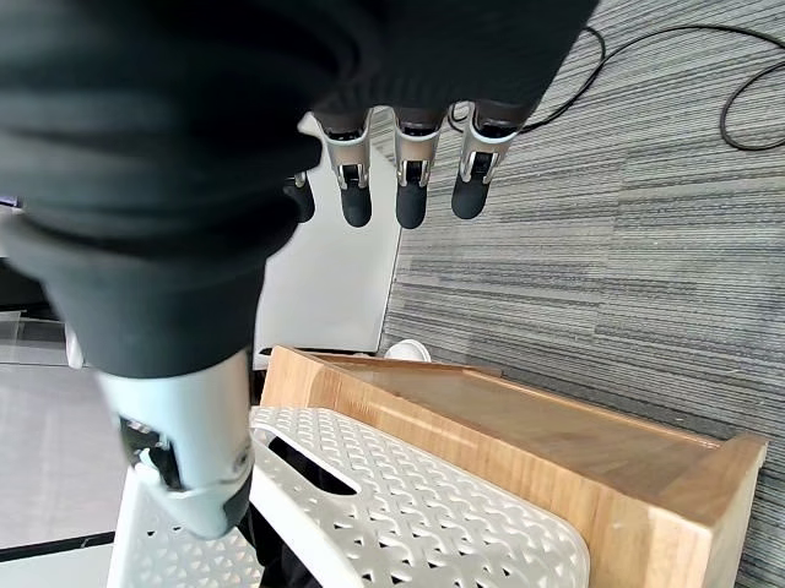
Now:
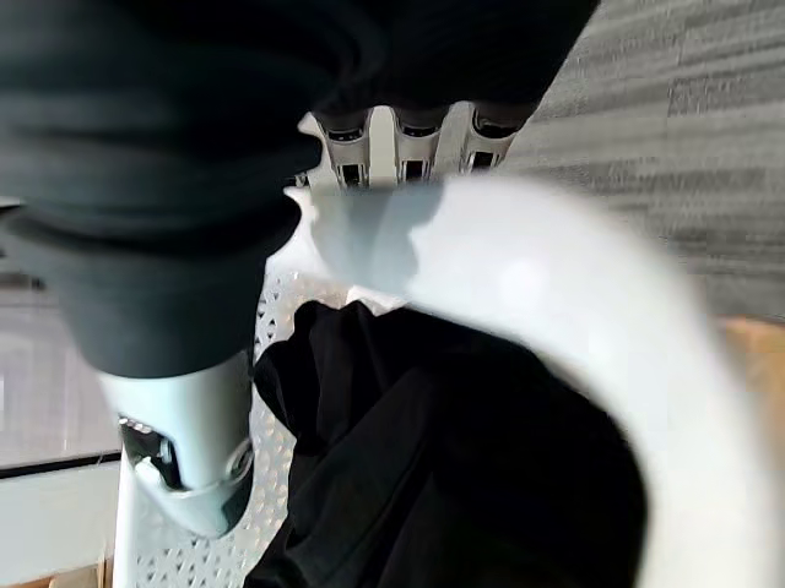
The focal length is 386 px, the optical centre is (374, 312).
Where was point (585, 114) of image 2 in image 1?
[546, 220]
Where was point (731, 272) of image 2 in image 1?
[672, 370]
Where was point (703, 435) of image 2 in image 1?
out of view
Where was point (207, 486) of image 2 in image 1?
on the gripper
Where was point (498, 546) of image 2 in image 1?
out of view
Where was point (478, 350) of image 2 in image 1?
hidden
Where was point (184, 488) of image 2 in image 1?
on the gripper
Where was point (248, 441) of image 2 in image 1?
on the gripper
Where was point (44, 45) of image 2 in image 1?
on the gripper
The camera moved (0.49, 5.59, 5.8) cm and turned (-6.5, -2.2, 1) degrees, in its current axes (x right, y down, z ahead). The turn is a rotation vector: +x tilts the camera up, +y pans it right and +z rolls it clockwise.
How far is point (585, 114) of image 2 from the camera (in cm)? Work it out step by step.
In image 1: (546, 220)
Lens distortion: small
Corrected for the turn = (546, 220) rotated by (6.5, 2.2, -1) degrees = (568, 167)
Parallax in y = 167 - 114 = 53 px
Pixels from centre = 167 - 312 = -145 px
Depth = (focal length · move down - pixels from centre · move ahead) / parallax = (386 · 5.59 - (-145) · 5.8) / 53 = (2157.74 - (-841)) / 53 = 2998.74 / 53 = 56.6 cm
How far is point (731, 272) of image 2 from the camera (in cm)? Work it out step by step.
In image 1: (672, 370)
Lens distortion: small
Corrected for the turn = (672, 370) rotated by (6.5, 2.2, -1) degrees = (694, 321)
Parallax in y = 321 - 272 = 49 px
Pixels from centre = 321 - 312 = 9 px
Depth = (focal length · move down - pixels from centre · move ahead) / parallax = (386 · 5.59 - 9 · 5.8) / 49 = (2157.74 - 52.2) / 49 = 2105.54 / 49 = 43.0 cm
